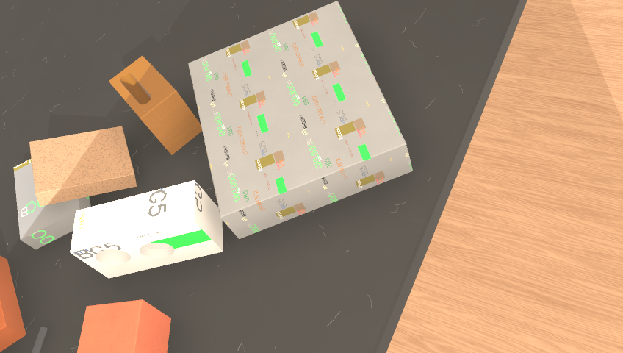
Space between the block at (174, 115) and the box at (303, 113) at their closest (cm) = 1
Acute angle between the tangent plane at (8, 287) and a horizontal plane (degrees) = 90
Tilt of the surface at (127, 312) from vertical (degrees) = 90
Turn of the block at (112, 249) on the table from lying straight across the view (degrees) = 7
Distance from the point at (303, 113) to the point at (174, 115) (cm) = 12
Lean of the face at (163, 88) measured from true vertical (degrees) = 90
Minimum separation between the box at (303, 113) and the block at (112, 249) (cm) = 1
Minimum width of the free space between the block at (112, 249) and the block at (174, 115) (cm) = 7
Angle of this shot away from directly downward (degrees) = 35
